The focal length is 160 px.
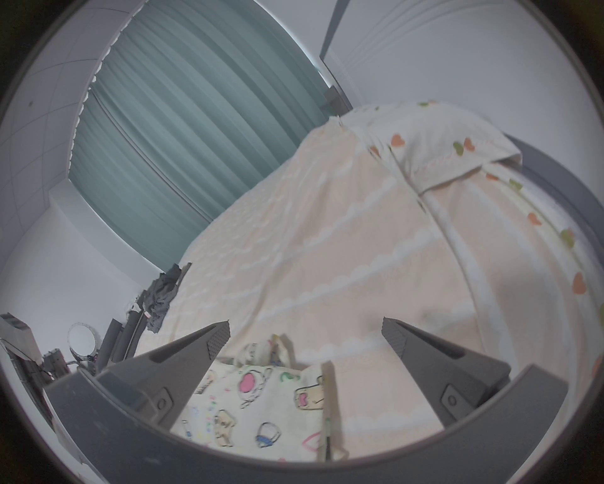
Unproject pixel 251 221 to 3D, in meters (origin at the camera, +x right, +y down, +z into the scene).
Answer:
(-0.202, -0.082, 0.640)

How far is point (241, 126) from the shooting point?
1162 mm

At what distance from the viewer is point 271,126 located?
1.192m

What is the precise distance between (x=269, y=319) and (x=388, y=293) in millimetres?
178

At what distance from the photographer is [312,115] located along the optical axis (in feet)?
3.920

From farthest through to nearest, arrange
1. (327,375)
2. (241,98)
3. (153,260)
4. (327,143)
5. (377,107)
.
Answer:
(153,260)
(241,98)
(377,107)
(327,143)
(327,375)

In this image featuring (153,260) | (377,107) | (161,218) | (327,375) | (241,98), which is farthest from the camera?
(153,260)

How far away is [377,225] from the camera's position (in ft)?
0.600

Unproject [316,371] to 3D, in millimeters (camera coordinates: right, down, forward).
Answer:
(15, 134, 143)

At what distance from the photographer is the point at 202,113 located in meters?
1.043

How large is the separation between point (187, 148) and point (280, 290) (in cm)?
172.8

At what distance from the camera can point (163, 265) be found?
2164mm

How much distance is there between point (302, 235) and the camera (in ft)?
0.861

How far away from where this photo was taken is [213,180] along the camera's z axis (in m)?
1.464

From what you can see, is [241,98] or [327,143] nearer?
[327,143]

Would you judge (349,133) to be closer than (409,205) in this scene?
No

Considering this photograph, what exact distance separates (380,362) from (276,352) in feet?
0.416

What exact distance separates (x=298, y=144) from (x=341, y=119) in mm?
926

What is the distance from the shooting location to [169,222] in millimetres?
1713

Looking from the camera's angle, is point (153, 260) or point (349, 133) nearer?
point (349, 133)

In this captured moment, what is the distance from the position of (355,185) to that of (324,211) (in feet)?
0.195

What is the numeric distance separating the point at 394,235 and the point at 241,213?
0.857 m

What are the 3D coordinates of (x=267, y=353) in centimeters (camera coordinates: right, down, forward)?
(-4.3, 13.9, 18.0)
